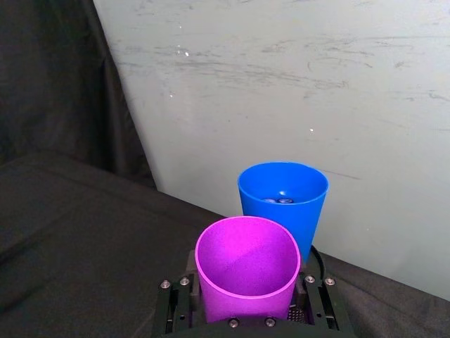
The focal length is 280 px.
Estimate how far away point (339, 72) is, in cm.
49.0
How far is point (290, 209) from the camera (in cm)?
19.3
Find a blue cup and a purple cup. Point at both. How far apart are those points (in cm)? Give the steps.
Blue cup: pixel (271, 183), depth ≈ 24.6 cm
Purple cup: pixel (247, 256), depth ≈ 14.9 cm
Offset across the image ≈ 4.5 cm
Depth offset = 24.6 − 14.9 = 9.7 cm
Straight-line distance = √(offset across the image² + depth offset²) = √(4.5² + 9.7²) = 10.7 cm
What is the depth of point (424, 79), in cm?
42.3
